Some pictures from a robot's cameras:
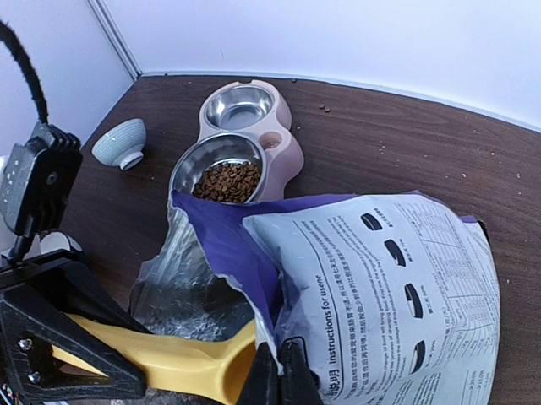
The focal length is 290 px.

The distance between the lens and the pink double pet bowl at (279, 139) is 408 millimeters.
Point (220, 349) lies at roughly 113 millimeters from the camera.
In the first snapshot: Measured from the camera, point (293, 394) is 61 millimeters away.
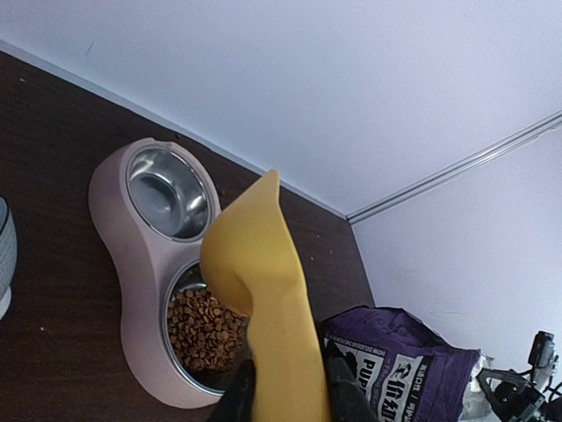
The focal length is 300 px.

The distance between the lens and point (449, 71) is 465 millimeters.
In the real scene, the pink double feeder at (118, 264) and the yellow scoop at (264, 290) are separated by 218 millimeters, point to point.
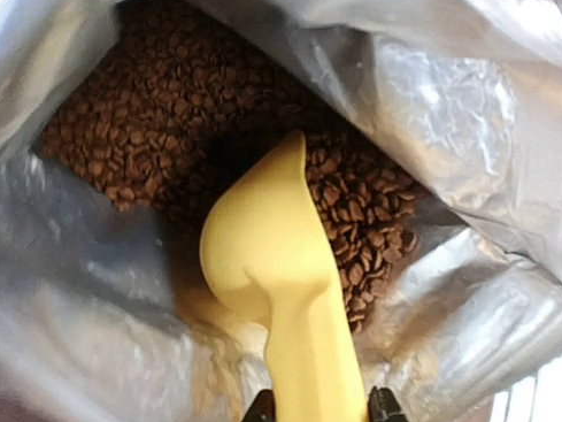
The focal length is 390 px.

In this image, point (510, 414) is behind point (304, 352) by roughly 140 millimeters.
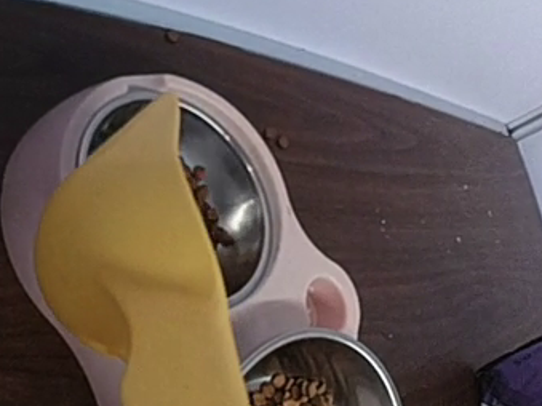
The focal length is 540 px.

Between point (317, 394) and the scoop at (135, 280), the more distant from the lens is point (317, 394).
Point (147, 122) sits 144 millimeters from the camera.
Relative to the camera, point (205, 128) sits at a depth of 296 millimeters.
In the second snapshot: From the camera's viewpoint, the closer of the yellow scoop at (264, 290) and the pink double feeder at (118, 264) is the yellow scoop.
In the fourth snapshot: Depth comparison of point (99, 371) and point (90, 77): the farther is point (90, 77).
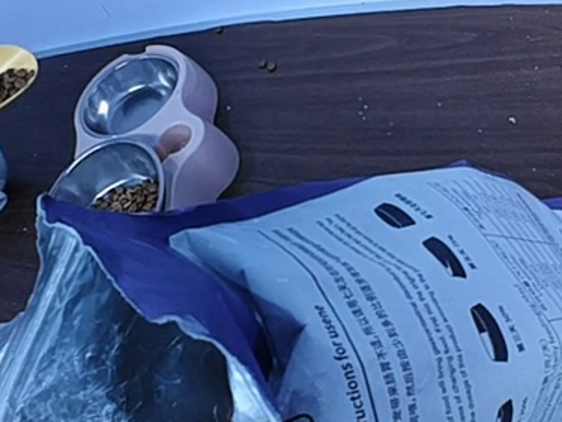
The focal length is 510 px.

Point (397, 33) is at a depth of 503 millimeters.
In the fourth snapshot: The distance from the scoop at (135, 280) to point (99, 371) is 150 millimeters.
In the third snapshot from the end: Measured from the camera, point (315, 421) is 73 millimeters away.
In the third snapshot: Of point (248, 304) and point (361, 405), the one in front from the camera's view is point (361, 405).
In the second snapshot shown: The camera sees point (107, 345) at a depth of 218 millimeters.
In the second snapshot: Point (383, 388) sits 337 millimeters from the camera.
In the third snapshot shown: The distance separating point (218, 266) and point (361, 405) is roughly 68 millimeters.
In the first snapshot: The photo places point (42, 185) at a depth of 105 millimeters.
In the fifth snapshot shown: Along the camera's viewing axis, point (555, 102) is 404 millimeters out.
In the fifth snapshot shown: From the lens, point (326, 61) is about 511 millimeters away.
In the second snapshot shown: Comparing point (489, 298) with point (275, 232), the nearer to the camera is point (275, 232).
